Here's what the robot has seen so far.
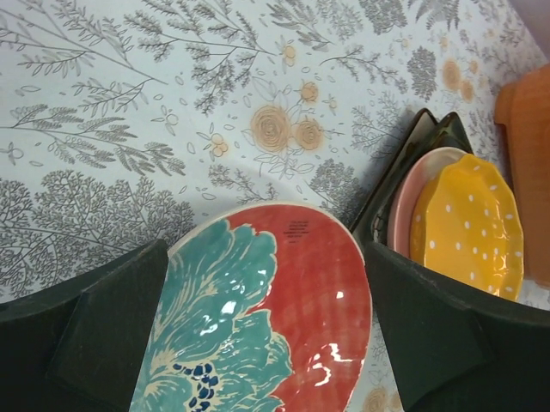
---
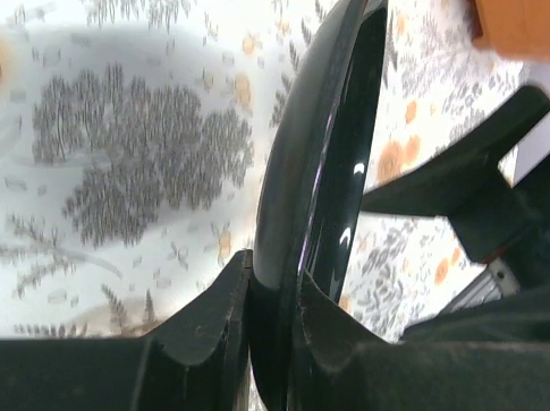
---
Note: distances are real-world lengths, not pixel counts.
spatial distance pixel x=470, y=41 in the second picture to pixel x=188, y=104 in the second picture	36.6 centimeters
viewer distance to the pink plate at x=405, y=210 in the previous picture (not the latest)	32.3 centimeters
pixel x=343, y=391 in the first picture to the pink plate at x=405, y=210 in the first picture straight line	17.2 centimeters
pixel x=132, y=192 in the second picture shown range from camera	23.1 centimeters
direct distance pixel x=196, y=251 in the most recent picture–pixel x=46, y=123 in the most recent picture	11.3 centimeters
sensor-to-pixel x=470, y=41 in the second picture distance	47.4 centimeters
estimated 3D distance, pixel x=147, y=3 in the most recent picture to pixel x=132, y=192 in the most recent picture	9.4 centimeters
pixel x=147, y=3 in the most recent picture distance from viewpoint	21.3 centimeters
